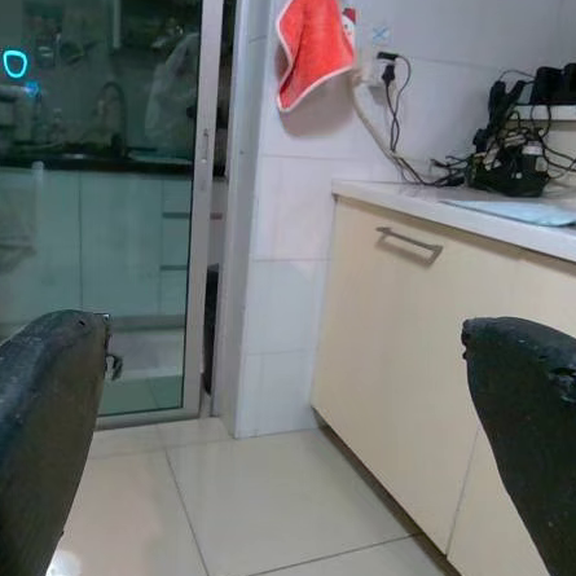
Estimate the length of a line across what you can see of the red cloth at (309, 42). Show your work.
Physical size ≈ 15.2 cm
Endpoints: (281, 42), (351, 42)
Size in pixels = 351 − 281 = 70 px
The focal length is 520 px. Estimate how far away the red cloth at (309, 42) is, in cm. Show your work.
Distance from the camera = focal length × physical size / size in pixels = 520 × 15.2 / 70 = 112.9 cm
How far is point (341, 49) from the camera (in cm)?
110.1
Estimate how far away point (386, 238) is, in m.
1.125
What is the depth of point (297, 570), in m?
1.024
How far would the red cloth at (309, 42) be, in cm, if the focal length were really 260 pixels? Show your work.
Distance from the camera = focal length × physical size / size in pixels = 260 × 15.2 / 70 = 56.5 cm
